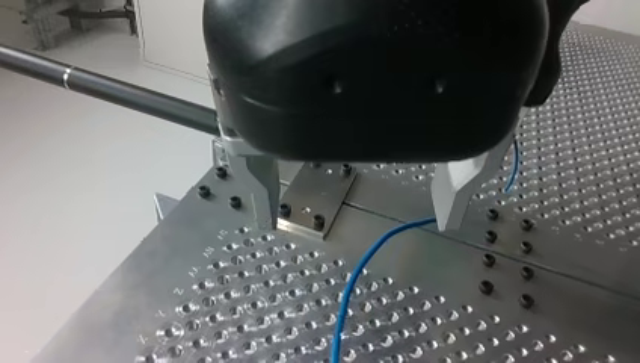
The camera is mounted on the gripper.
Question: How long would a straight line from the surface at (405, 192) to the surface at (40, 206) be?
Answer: ~134.9 centimetres

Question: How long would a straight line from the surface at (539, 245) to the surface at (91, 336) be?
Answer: ~35.1 centimetres

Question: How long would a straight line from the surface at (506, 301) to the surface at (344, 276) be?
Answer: ~12.3 centimetres

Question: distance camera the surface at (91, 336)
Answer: ~28.2 centimetres

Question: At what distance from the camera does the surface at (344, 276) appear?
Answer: ~34.6 centimetres

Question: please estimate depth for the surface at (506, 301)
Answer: ~34.5 centimetres

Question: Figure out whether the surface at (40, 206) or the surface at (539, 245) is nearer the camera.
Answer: the surface at (539, 245)

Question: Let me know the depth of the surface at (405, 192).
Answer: ~42.9 centimetres

